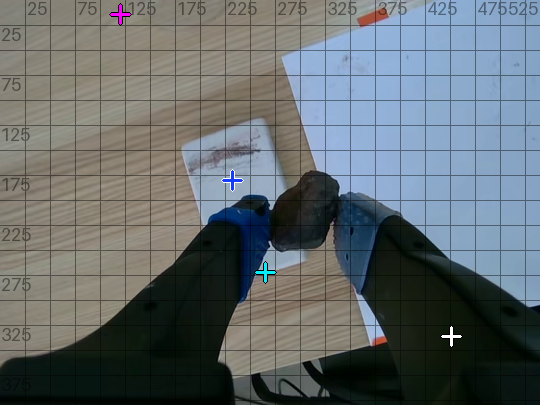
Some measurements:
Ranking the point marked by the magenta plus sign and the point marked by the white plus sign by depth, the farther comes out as the point marked by the magenta plus sign.
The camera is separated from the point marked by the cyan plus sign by 23 cm.
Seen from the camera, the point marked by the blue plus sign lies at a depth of 22 cm.
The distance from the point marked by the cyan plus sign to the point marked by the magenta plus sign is 22 cm.
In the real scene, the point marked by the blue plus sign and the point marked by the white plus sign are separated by 16 cm, point to point.
